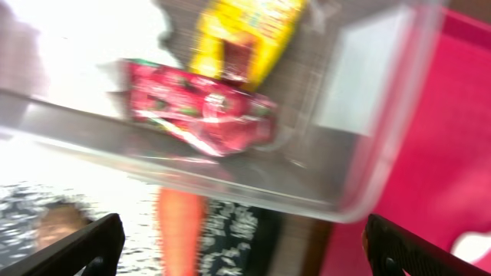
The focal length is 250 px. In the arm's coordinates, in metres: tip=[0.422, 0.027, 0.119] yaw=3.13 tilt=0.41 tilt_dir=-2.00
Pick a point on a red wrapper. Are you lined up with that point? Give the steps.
Red wrapper: at (217, 117)
Spot straight below the gripper: (233, 200)
Error right in the image: about -0.003 m
Error up in the image: about 0.042 m
Image right, in the arm's axes = (cos(yaw), sin(yaw)) = (cos(3.13), sin(3.13)) = (-1.000, 0.012)
Image up, in the arm's axes = (-sin(yaw), cos(yaw)) = (-0.012, -1.000)
Move = error right * image right + error up * image up = -0.003 * (-1.000, 0.012) + 0.042 * (-0.012, -1.000) = (0.002, -0.042) m
New position = tip + move = (0.422, 0.027) + (0.002, -0.042) = (0.424, -0.015) m
Distance to move = sqrt(0.002^2 + (-0.042)^2) = 0.042 m
Lined up (within 0.02 m)? 0.042 >= 0.02, so no
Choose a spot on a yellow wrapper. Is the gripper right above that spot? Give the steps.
Yellow wrapper: at (246, 27)
Spot straight below the gripper: (233, 200)
Error right in the image: about 0.017 m
Error up in the image: about 0.105 m
Image right, in the arm's axes = (cos(yaw), sin(yaw)) = (cos(3.13), sin(3.13)) = (-1.000, 0.012)
Image up, in the arm's axes = (-sin(yaw), cos(yaw)) = (-0.012, -1.000)
Move = error right * image right + error up * image up = 0.017 * (-1.000, 0.012) + 0.105 * (-0.012, -1.000) = (-0.018, -0.105) m
New position = tip + move = (0.422, 0.027) + (-0.018, -0.105) = (0.404, -0.078) m
Distance to move = sqrt((-0.018)^2 + (-0.105)^2) = 0.107 m
Lined up (within 0.02 m)? 0.107 >= 0.02, so no
